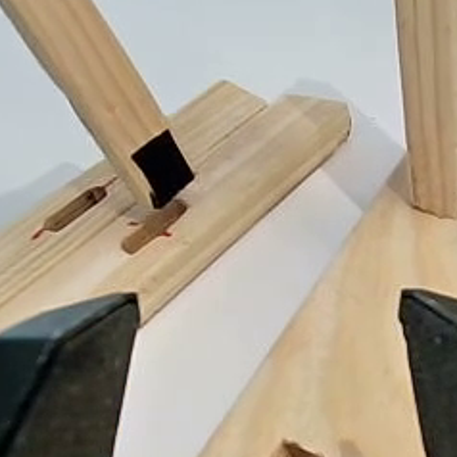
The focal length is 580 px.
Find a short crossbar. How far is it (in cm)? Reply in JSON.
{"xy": [68, 25], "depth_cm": 18.1}
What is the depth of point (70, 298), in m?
0.22
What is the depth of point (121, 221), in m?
0.24
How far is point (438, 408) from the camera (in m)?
0.09
